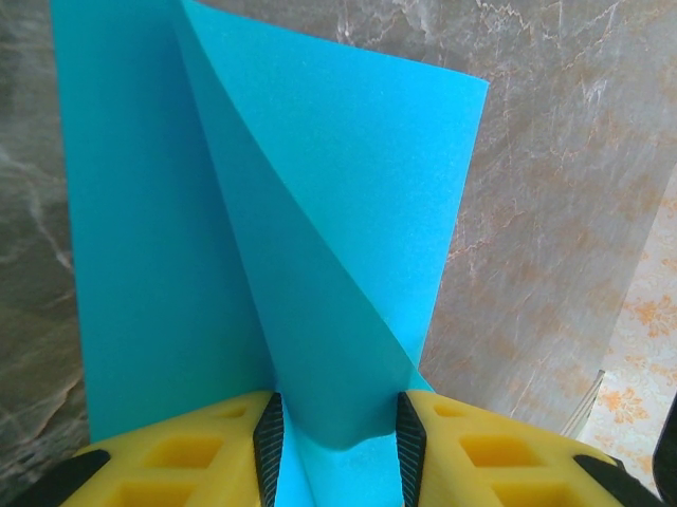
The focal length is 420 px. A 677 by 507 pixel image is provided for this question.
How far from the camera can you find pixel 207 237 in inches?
2.66

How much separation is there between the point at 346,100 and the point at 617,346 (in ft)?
2.112

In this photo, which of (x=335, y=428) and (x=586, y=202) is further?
(x=586, y=202)

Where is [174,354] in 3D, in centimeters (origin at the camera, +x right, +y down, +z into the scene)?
(-2.7, 1.7, 7.0)

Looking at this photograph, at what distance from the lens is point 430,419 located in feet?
0.242

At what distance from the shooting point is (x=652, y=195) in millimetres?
397

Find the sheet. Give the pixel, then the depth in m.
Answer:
(317, 211), 0.082 m

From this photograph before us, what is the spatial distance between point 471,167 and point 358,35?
6.1 centimetres

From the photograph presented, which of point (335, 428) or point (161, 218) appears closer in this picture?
point (161, 218)

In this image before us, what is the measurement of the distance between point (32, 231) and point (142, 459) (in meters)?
0.036

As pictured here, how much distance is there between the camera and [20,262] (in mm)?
51

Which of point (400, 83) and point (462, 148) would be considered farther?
point (462, 148)

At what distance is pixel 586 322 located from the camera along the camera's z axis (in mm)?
353

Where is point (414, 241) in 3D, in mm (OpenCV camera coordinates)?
(21, -3, 111)

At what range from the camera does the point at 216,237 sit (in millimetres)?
69

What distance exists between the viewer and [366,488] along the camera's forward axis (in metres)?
0.113

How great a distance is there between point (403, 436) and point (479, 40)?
0.325ft

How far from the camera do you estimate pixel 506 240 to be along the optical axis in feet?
0.537
